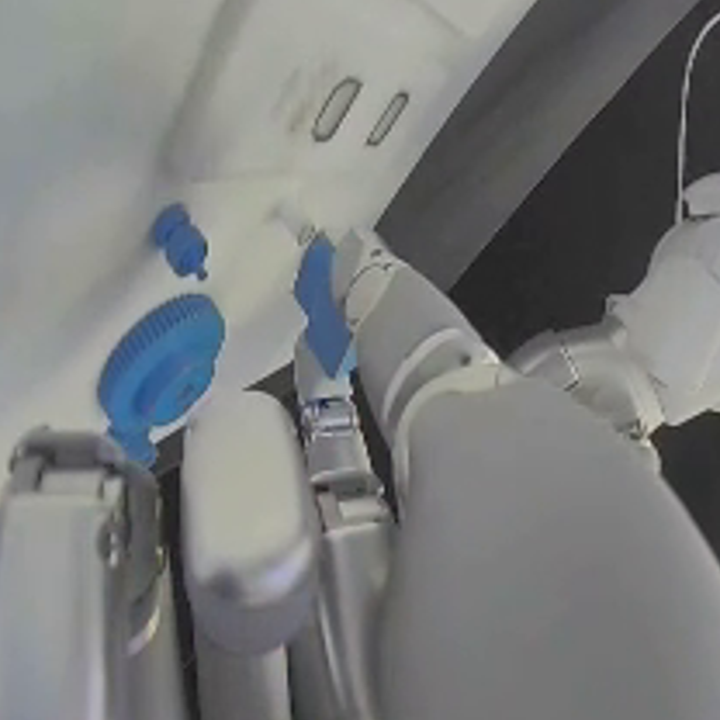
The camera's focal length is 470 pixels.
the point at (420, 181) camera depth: 302 mm
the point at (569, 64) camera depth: 323 mm
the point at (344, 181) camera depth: 228 mm
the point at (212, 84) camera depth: 118 mm
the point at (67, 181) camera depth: 107 mm
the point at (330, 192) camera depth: 223 mm
